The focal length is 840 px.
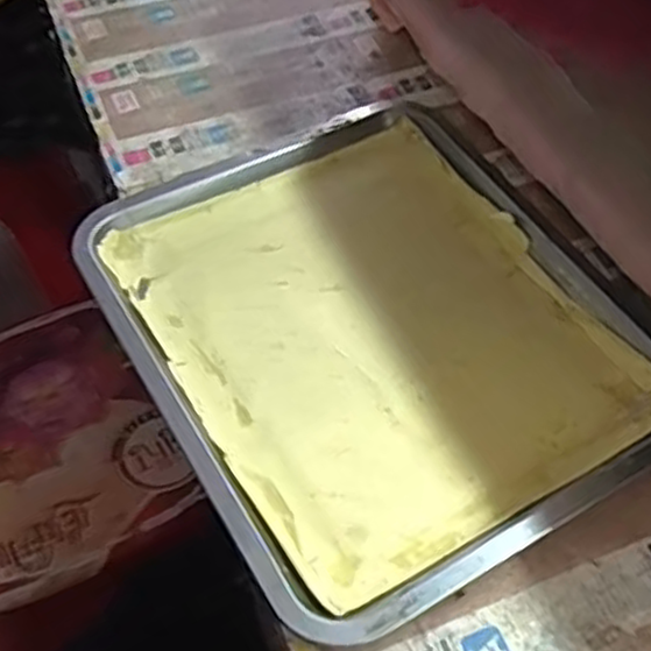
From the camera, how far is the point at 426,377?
0.477m

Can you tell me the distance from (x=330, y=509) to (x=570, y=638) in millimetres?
130

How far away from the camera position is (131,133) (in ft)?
2.040

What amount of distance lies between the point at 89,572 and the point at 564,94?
51.4 centimetres

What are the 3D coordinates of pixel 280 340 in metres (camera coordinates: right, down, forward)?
(-0.025, 0.009, 0.489)

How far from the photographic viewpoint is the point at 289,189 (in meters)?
0.565

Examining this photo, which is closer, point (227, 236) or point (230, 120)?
point (227, 236)

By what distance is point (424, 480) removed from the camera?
432 mm

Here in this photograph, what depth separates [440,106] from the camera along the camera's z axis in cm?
62.7

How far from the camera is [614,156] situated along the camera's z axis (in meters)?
0.564

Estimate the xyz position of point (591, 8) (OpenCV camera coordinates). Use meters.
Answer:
(0.213, -0.251, 0.670)

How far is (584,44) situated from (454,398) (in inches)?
13.21

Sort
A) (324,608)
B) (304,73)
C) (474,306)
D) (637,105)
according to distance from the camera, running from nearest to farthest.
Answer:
(324,608), (474,306), (637,105), (304,73)

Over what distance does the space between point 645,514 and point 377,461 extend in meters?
0.140

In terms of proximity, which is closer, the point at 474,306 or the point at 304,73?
the point at 474,306

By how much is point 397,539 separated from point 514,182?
277 millimetres

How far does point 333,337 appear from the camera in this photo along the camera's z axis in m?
0.491

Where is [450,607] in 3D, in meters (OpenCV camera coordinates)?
(0.060, 0.134, 0.392)

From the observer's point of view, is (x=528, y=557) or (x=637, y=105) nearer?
(x=528, y=557)

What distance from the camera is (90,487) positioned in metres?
0.716

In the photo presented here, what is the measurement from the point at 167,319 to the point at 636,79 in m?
0.384

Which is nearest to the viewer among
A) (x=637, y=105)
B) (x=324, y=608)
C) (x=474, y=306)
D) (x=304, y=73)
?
(x=324, y=608)

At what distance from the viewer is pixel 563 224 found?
1.797 feet
